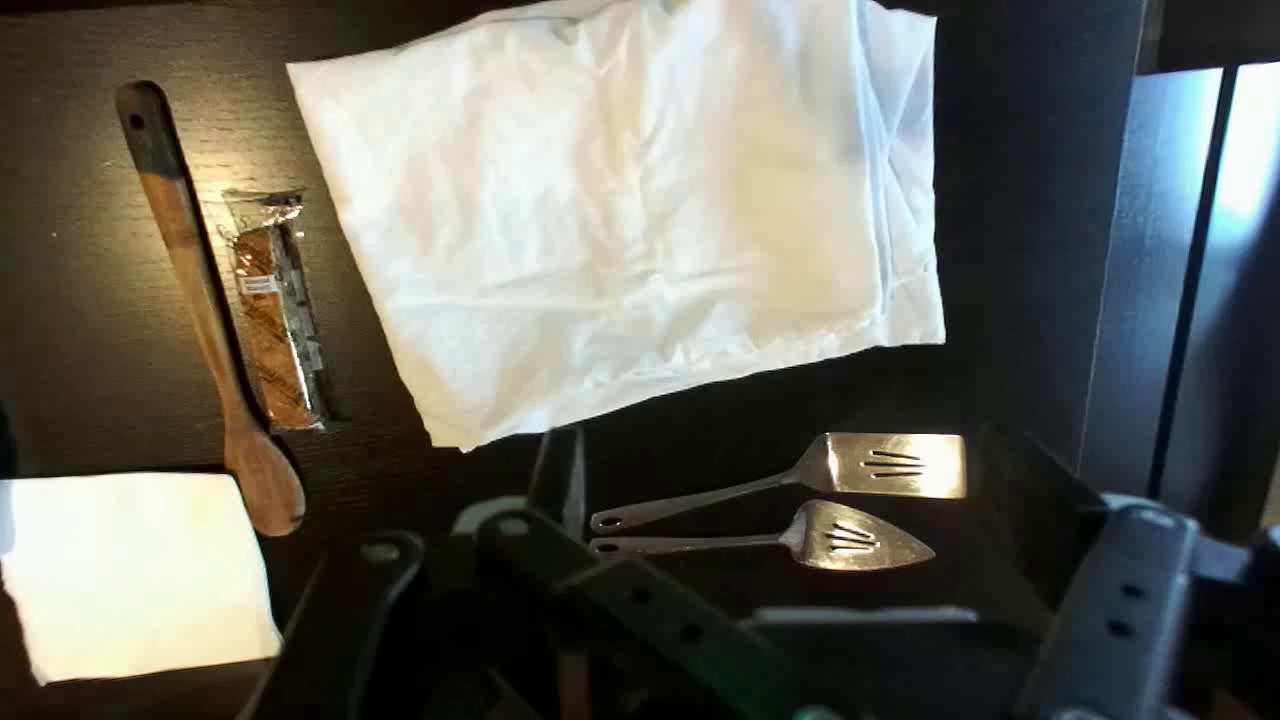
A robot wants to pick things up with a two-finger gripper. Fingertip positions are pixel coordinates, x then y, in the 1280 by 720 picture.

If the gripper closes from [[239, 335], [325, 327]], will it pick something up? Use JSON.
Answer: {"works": true}

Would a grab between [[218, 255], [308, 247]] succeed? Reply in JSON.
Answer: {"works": false, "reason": "off_balance"}

